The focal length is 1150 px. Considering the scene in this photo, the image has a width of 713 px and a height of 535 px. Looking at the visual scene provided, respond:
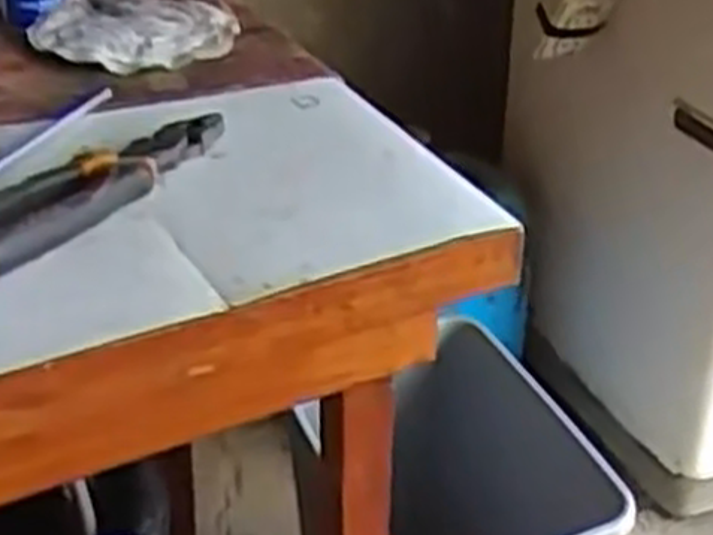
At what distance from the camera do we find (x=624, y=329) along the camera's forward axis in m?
1.463

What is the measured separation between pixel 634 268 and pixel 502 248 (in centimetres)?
78.8

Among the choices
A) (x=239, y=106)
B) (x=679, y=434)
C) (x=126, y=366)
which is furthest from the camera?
(x=679, y=434)

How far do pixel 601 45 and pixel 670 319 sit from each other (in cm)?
35.1

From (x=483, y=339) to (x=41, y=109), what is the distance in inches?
20.19

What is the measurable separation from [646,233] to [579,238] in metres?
0.104

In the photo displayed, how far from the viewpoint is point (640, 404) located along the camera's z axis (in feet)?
4.795

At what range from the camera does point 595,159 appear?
1419 millimetres

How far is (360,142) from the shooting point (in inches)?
31.77

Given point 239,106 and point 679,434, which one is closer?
point 239,106

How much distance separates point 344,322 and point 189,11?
0.403m

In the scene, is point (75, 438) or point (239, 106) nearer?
point (75, 438)

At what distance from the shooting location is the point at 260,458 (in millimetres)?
1652

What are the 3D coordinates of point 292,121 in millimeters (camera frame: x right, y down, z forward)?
(-45, -105, 827)

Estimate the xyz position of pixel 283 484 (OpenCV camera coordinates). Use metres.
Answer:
(-0.095, 0.292, 1.614)

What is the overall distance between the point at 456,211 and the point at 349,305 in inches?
3.92

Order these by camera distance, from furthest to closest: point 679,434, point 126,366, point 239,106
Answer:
1. point 679,434
2. point 239,106
3. point 126,366

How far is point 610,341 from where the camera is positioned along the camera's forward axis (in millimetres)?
1483

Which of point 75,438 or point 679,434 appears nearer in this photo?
point 75,438

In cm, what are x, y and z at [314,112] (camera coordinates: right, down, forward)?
(-3.0, -11.4, 84.3)

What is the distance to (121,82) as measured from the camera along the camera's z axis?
2.810 ft

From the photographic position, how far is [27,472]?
25.32 inches

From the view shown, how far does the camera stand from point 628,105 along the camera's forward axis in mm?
1340
